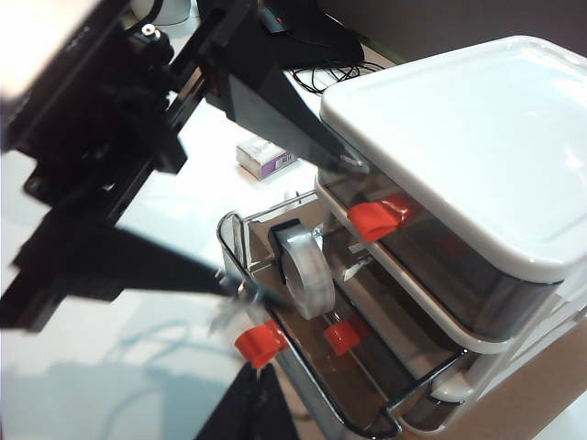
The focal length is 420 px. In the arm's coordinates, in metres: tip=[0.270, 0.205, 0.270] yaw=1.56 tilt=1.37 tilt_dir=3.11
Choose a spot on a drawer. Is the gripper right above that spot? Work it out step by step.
Drawer: at (459, 137)
Spot straight below the gripper: below the image
Offset right in the image ≈ 0.074 m
Offset up in the image ≈ 0.107 m
Image right, in the arm's axes = (cos(yaw), sin(yaw)) = (cos(1.56), sin(1.56)) = (0.011, 1.000)
Image up, in the arm's axes = (-sin(yaw), cos(yaw)) = (-1.000, 0.011)
Move = offset right × image right + offset up × image up = 0.074 × (0.011, 1.000) + 0.107 × (-1.000, 0.011) = (-0.106, 0.075) m
New position = tip + move = (0.270, 0.205) + (-0.106, 0.075) = (0.164, 0.280) m
Length of the move = √((-0.106)² + 0.075²) = 0.130 m
Lined up (within 0.02 m)? 0.130 ≥ 0.02, so no
